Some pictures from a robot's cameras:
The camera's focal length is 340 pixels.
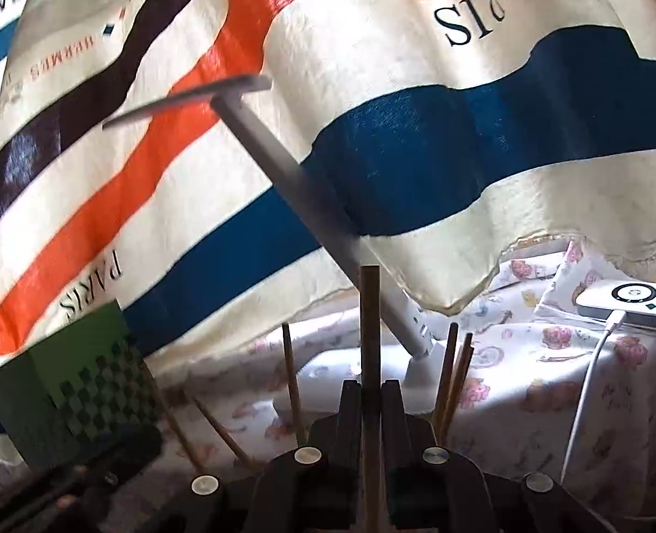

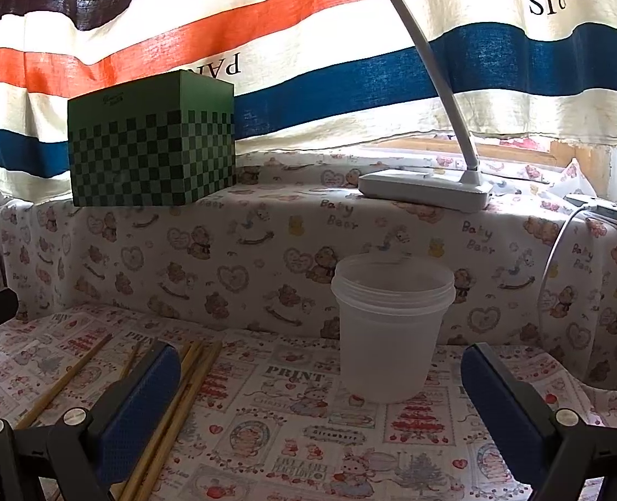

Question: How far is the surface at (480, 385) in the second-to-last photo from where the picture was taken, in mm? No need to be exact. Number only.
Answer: 191

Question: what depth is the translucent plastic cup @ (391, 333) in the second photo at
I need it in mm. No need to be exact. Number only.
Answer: 227

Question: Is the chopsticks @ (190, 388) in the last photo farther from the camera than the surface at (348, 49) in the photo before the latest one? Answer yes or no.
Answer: yes

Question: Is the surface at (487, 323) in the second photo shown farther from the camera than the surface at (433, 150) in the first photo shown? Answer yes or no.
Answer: yes

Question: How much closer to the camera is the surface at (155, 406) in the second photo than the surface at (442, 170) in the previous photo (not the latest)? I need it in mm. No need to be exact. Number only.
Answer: 66

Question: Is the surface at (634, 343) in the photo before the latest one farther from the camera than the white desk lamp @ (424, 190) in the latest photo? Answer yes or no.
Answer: no

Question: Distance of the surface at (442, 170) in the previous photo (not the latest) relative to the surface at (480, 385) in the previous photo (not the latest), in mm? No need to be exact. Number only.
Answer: 137

